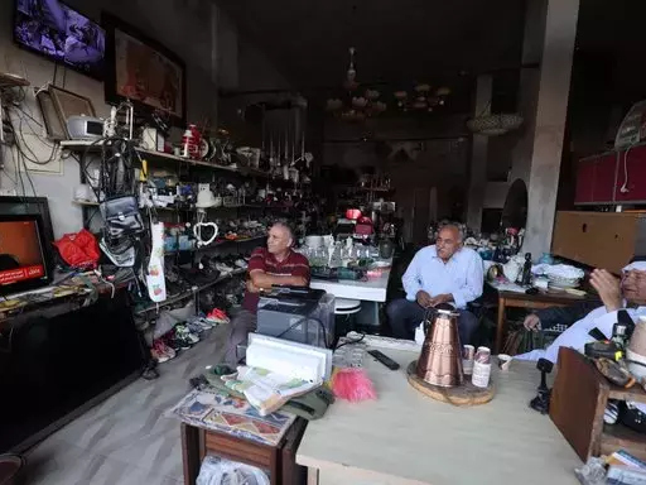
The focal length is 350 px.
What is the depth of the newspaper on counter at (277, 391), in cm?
110.6
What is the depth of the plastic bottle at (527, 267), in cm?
291.2
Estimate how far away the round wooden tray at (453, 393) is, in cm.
115.4
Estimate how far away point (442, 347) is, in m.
1.19
